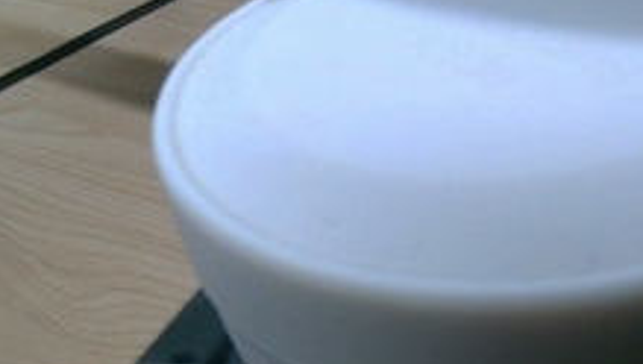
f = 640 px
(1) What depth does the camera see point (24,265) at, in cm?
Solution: 23.6 centimeters
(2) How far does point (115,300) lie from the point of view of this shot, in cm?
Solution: 21.3 centimeters
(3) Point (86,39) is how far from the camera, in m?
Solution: 0.384 meters
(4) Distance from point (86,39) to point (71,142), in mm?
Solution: 108 millimeters
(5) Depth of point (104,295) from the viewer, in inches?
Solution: 8.5 inches
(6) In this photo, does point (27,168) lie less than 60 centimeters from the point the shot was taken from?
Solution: Yes
